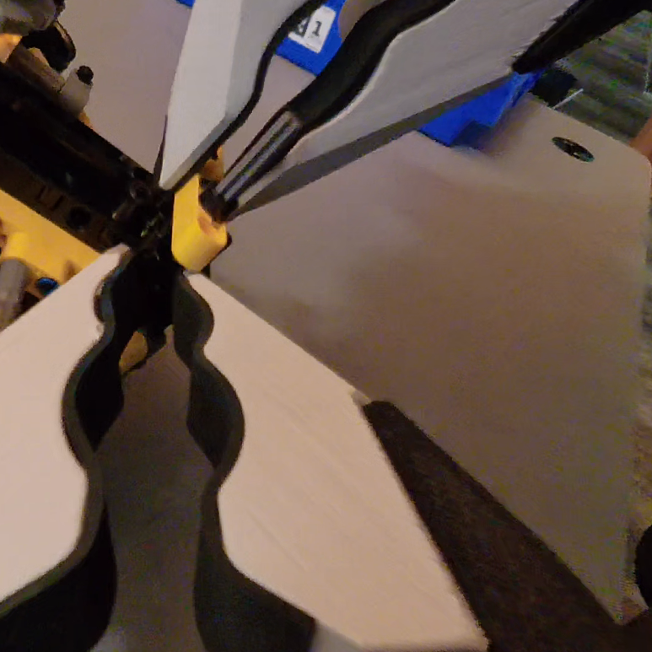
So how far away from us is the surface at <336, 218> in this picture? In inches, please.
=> Roughly 15 in.
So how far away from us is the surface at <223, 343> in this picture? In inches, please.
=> Roughly 4 in.
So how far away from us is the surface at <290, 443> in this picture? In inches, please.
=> Roughly 3 in.
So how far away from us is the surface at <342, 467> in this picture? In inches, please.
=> Roughly 3 in.
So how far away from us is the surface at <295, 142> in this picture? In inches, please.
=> Roughly 5 in.
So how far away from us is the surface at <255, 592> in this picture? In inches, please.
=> Roughly 3 in.
